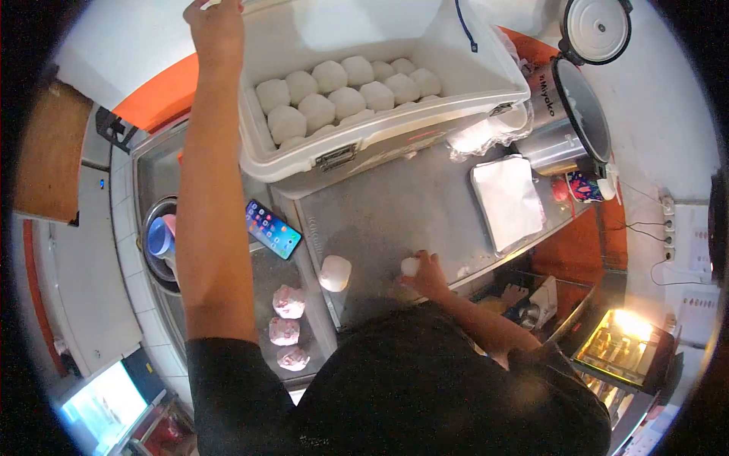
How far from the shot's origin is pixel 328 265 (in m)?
0.54

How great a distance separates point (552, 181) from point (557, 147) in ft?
0.71

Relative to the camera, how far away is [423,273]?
1.847ft

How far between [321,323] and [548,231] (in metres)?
0.88

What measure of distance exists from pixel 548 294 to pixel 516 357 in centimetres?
106.2

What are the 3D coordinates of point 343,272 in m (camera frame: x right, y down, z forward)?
(-0.063, 0.104, 0.536)

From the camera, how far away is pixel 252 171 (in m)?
0.21

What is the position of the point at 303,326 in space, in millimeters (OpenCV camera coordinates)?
(-177, 260, 564)

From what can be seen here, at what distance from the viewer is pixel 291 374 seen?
566 millimetres

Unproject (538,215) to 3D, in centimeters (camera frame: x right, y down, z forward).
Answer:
(60.4, -4.8, 67.6)

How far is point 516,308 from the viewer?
1077mm

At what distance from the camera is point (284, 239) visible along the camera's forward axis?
53.3 cm

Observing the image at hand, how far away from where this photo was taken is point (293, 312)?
0.52 m

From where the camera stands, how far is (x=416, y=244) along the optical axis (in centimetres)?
62.0

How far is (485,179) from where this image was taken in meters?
0.64
